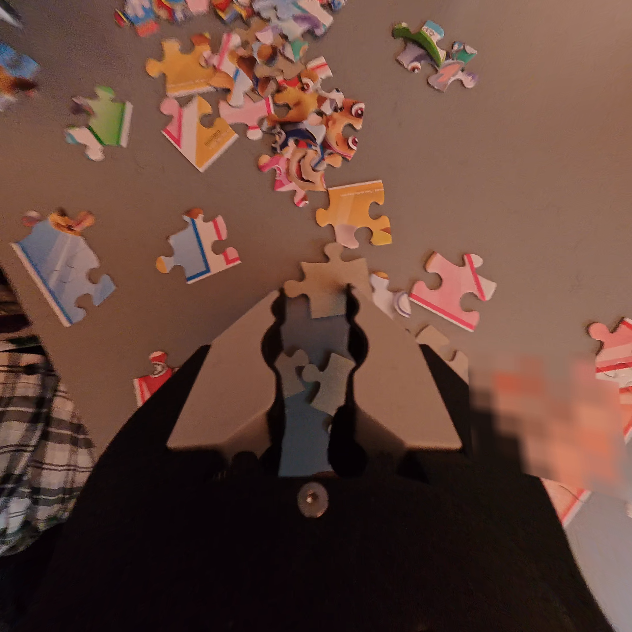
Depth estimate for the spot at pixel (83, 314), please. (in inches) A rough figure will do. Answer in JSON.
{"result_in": 7}
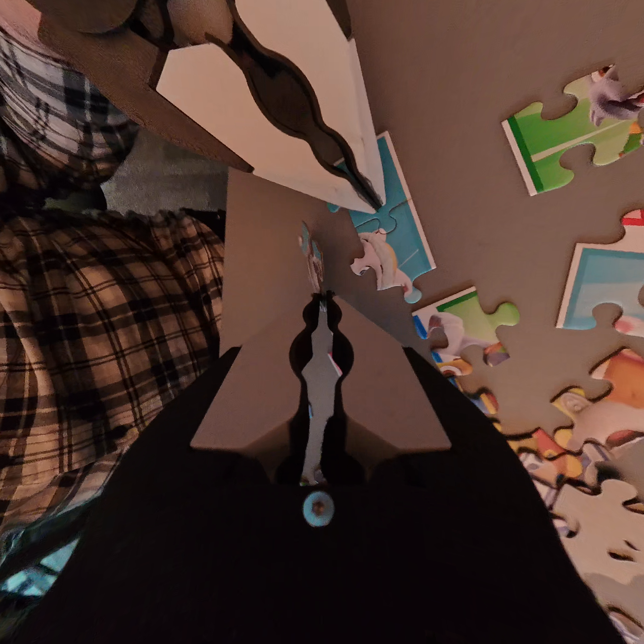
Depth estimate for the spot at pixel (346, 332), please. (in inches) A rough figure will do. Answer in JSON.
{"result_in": 4}
